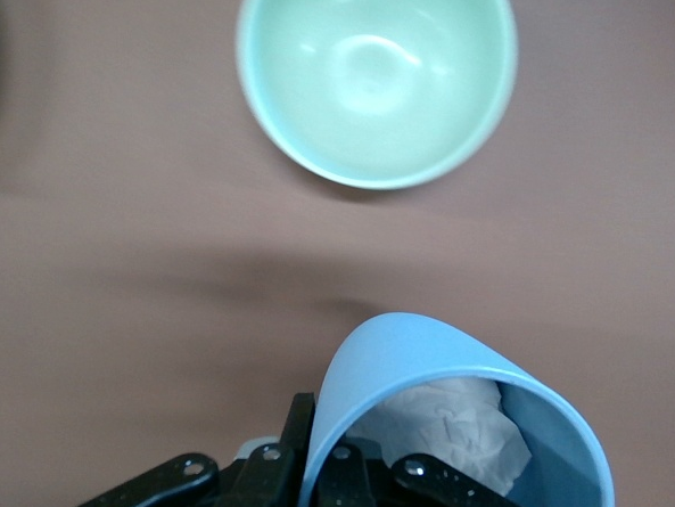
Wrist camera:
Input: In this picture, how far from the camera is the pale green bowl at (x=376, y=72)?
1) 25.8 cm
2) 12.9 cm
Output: 1
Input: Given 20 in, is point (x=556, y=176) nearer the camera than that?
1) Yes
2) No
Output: 1
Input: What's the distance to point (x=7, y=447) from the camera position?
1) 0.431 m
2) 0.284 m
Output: 2
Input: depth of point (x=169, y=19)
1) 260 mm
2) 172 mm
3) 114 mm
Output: 1
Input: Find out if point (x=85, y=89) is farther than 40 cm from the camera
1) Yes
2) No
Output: 2
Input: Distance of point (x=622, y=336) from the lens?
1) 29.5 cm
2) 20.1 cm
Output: 1
